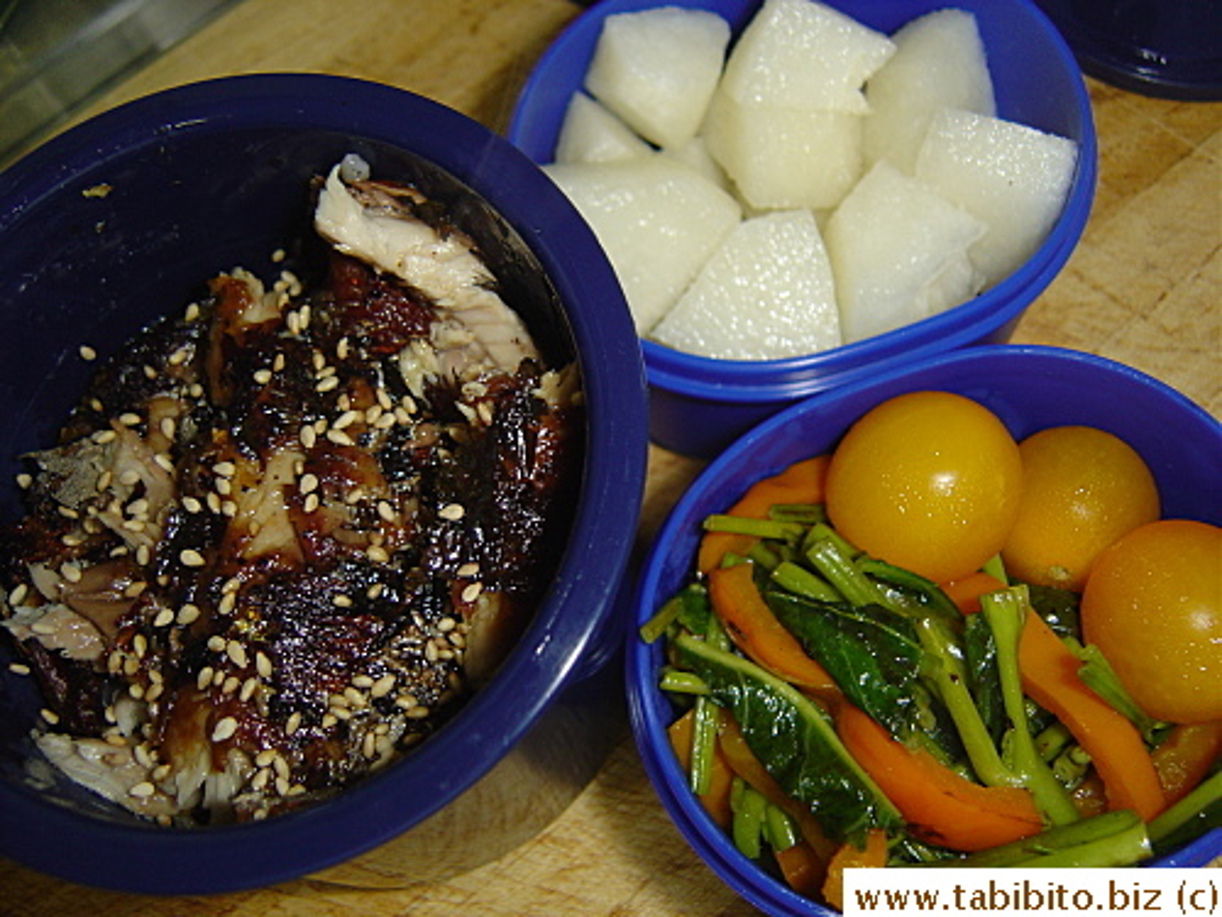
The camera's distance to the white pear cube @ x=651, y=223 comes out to 29 cm.
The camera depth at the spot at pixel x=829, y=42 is 30 cm.
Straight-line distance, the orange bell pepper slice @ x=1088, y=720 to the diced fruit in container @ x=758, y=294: 8 cm.
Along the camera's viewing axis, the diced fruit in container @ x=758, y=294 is 29 cm out.
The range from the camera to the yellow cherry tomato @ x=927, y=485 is 26 cm.
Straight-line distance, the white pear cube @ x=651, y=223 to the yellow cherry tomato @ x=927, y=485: 6 cm.
